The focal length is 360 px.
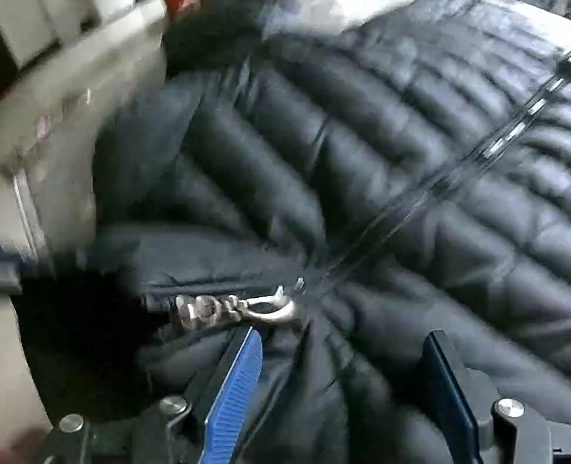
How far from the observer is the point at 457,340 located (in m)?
0.124

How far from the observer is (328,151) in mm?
195

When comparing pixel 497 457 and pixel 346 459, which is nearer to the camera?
pixel 497 457

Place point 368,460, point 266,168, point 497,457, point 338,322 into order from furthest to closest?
point 266,168 → point 338,322 → point 368,460 → point 497,457

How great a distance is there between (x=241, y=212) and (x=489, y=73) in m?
0.211

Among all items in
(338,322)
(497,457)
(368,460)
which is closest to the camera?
(497,457)

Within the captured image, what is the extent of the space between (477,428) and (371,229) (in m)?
0.115

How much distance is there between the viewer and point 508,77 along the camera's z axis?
22.2 centimetres

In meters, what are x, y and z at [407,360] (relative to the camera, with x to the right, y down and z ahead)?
(0.044, 0.047, 0.121)

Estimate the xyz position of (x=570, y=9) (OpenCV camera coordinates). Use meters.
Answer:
(1.246, -1.066, 1.028)

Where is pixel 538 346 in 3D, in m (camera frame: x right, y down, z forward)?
(0.098, 0.046, 0.112)

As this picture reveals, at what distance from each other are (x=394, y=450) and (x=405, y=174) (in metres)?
0.135

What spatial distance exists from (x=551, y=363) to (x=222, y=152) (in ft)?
0.654

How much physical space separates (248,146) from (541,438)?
0.196 metres

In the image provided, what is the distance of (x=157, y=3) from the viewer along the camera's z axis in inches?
120.25

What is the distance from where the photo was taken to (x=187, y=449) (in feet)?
0.217

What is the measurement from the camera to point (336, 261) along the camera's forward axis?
16.4 cm

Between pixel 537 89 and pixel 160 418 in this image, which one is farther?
pixel 537 89

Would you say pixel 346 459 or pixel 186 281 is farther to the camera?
pixel 186 281

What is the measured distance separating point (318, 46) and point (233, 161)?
0.141m

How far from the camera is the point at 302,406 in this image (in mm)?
117

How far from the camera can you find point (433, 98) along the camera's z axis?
0.211 meters

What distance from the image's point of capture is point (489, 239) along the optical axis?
0.485 ft
